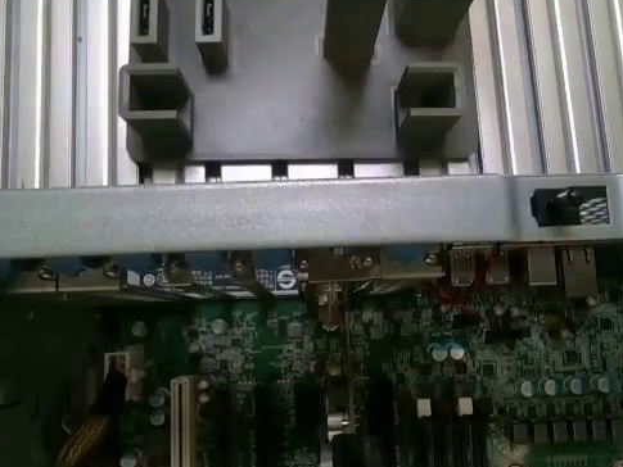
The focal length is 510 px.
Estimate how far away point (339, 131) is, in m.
0.301
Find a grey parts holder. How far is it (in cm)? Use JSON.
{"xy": [428, 99], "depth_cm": 29.1}
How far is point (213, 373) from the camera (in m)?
0.263
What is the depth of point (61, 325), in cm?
21.6
